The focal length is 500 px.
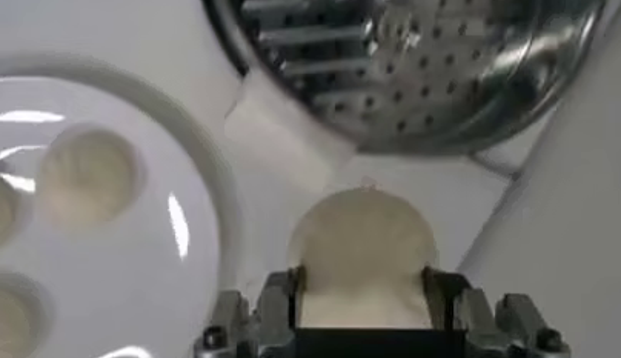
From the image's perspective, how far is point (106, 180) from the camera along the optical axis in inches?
19.02

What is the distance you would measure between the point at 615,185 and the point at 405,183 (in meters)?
0.235

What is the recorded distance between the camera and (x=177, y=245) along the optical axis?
0.508 metres

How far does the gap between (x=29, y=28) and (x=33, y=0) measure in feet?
0.082

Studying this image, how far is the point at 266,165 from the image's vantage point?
0.532 meters

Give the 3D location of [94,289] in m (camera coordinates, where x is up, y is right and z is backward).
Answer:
(-0.105, -0.206, -0.498)

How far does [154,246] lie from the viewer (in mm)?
504

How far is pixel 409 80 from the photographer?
41.8cm

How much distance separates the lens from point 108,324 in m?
0.505

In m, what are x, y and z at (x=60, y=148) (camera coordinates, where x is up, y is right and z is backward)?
(0.028, -0.226, -0.470)

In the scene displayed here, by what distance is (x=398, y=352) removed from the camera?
155 millimetres

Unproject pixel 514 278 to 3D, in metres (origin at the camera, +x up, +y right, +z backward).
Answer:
(-0.116, 0.237, -0.574)

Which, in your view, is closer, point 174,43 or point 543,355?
point 543,355

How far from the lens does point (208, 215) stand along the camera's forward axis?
1.692 ft

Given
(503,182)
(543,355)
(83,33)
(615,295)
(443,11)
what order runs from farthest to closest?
(503,182)
(615,295)
(83,33)
(443,11)
(543,355)

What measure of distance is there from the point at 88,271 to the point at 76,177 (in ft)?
0.298

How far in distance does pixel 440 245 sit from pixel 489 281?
6.9 cm

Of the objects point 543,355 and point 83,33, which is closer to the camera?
point 543,355

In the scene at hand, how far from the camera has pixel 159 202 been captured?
49.4 centimetres

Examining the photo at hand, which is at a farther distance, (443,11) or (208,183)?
(208,183)

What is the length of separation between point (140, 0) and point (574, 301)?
1.815ft

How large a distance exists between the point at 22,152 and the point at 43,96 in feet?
0.180

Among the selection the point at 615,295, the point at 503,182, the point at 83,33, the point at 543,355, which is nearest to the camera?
the point at 543,355
